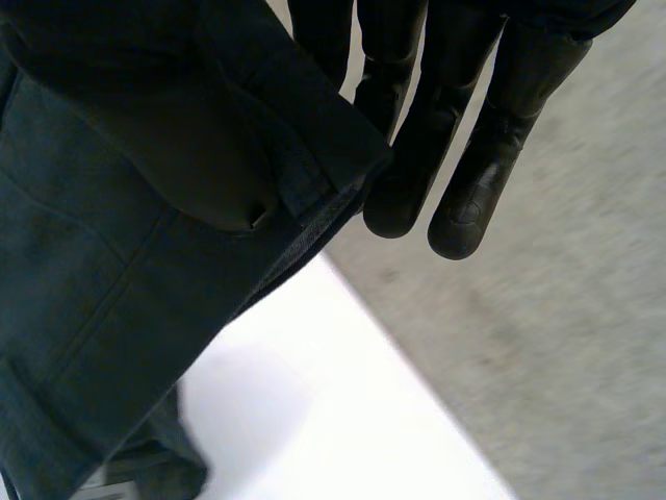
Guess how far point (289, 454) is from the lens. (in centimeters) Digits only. 40.2
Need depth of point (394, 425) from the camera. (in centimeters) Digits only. 55.0
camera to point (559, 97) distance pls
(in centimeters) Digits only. 55.4
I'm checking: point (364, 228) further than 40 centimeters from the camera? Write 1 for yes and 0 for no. 1
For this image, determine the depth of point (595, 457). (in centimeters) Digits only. 57.9
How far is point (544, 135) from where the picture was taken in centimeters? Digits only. 56.8
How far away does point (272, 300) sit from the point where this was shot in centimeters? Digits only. 55.1
